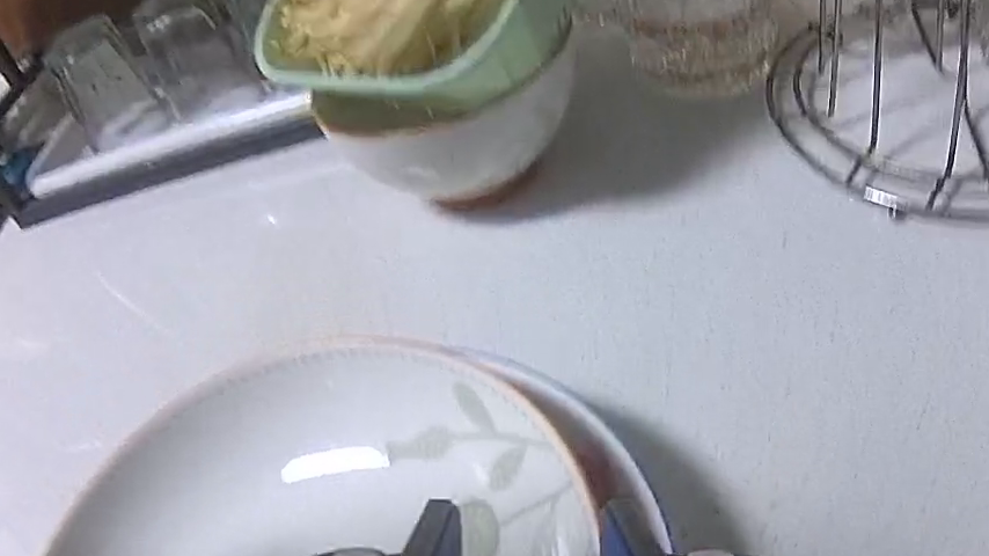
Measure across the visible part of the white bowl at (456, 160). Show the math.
Physical size: about 9.1 cm
Opposite edges: (348, 159), (566, 108)
Apparent size = sqrt((566 - 348)^2 + (159 - 108)^2) = 224 px
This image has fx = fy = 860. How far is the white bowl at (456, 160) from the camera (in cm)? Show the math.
Distance = focal length * physical size / apparent size = 860 * 9.1 / 224 = 34.9 cm
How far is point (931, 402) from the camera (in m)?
0.25
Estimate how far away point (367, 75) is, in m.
0.33
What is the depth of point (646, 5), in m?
0.36
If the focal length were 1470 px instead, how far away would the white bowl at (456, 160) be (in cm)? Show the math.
Distance = focal length * physical size / apparent size = 1470 * 9.1 / 224 = 59.7 cm
